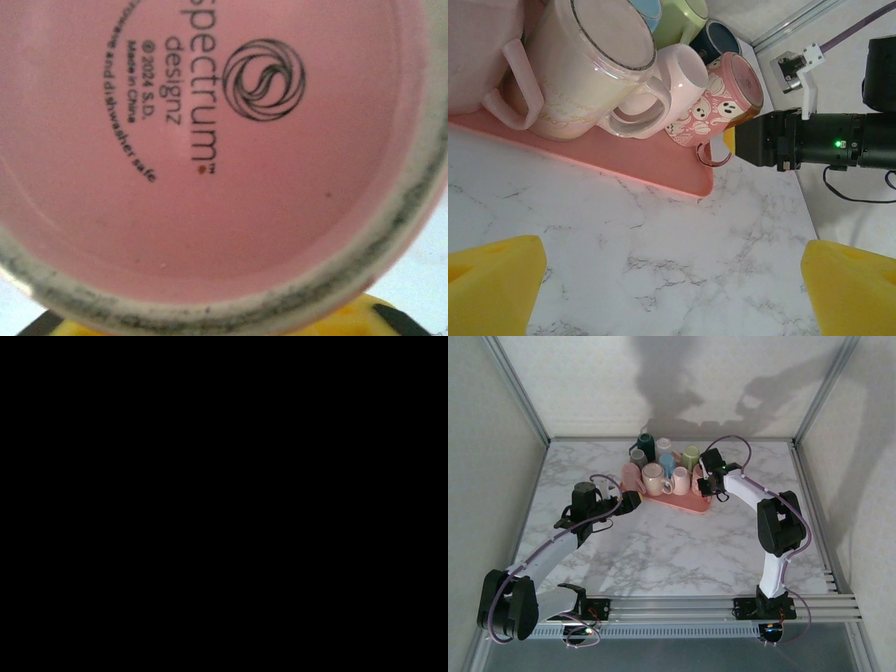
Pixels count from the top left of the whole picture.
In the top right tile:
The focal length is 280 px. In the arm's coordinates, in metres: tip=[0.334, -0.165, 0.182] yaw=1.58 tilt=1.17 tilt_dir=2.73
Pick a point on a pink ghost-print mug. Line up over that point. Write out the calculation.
Pink ghost-print mug: at (724, 95)
Going straight down, the gripper lands at: (515, 279)
Offset right in the image ≈ 0.141 m
Offset up in the image ≈ 0.204 m
Image right, in the arm's axes = (cos(yaw), sin(yaw)) = (cos(1.58), sin(1.58)) = (-0.009, 1.000)
Image up, in the arm's axes = (-sin(yaw), cos(yaw)) = (-1.000, -0.009)
Move = offset right × image right + offset up × image up = 0.141 × (-0.009, 1.000) + 0.204 × (-1.000, -0.009) = (-0.205, 0.139) m
Goal = tip + move = (0.334, -0.165) + (-0.205, 0.139) = (0.129, -0.026) m
Length of the move = √((-0.205)² + 0.139²) = 0.248 m
Lined up to begin with (within 0.02 m)? 0.248 ≥ 0.02, so no
